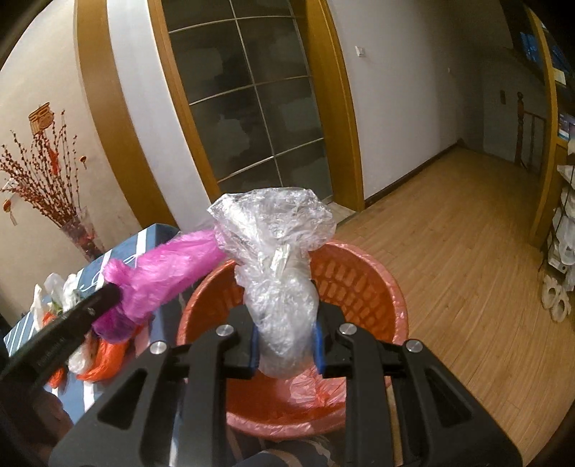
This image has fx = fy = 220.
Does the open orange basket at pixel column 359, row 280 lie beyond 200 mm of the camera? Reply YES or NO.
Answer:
YES
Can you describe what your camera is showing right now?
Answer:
I see black gripper fingers in front of a crumpled clear plastic bag and a round reddish-orange tub, with a pinkish-purple item and other things on a striped cloth to the left and a wood-look floor to the right.
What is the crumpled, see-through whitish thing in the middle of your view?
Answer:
A clear plastic bag
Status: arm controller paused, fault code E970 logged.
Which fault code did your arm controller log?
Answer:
The arm controller logged fault code E970.
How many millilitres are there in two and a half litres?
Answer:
There are 2,500 millilitres in two and a half litres.
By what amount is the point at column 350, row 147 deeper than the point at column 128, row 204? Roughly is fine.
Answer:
About 565 mm
